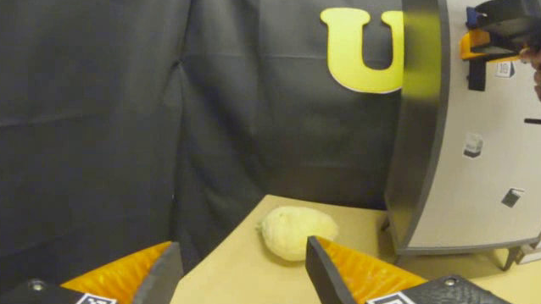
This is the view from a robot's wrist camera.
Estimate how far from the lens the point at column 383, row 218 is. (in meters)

Close to 0.814 meters.

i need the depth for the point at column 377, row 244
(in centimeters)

Maybe 67.9 centimeters.

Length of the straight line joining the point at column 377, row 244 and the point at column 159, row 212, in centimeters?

It comes to 72.3 centimeters.

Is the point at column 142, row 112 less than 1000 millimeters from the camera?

yes

